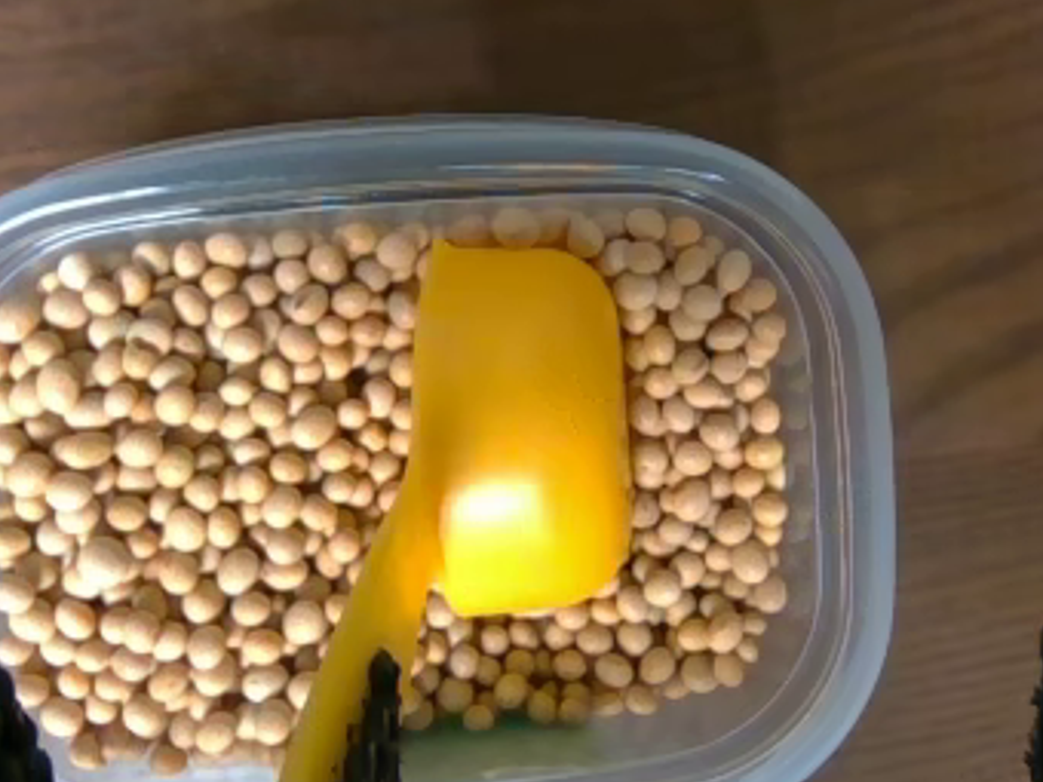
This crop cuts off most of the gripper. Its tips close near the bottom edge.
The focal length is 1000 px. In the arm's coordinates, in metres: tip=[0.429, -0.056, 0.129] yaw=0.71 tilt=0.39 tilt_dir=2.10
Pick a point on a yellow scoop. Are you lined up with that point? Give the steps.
Yellow scoop: at (507, 516)
Spot straight below the gripper: (481, 597)
Offset right in the image ~ 0.003 m
Offset up in the image ~ 0.013 m
Image right, in the arm's axes = (cos(yaw), sin(yaw)) = (cos(0.71), sin(0.71)) = (0.758, 0.652)
Image up, in the arm's axes = (-sin(yaw), cos(yaw)) = (-0.652, 0.758)
Move = offset right * image right + offset up * image up = 0.003 * (0.758, 0.652) + 0.013 * (-0.652, 0.758) = (-0.006, 0.012) m
New position = tip + move = (0.429, -0.056) + (-0.006, 0.012) = (0.423, -0.044) m
Distance to move = sqrt((-0.006)**2 + 0.012**2) = 0.013 m
Lined up (within 0.02 m)? 0.013 < 0.02, so yes
